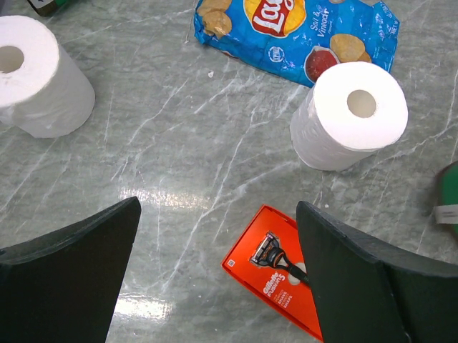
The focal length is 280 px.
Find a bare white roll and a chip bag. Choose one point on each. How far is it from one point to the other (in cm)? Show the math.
Bare white roll: pixel (46, 94), depth ≈ 30.7 cm
Chip bag: pixel (293, 39), depth ≈ 40.7 cm
Offset across the image ≈ 31.6 cm
Depth offset = 40.7 - 30.7 = 10.0 cm
Distance = √(offset across the image² + depth offset²) = √(31.6² + 10.0²) = 33.1 cm
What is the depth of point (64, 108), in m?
0.34
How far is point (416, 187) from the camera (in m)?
0.40
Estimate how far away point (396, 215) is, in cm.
39.3
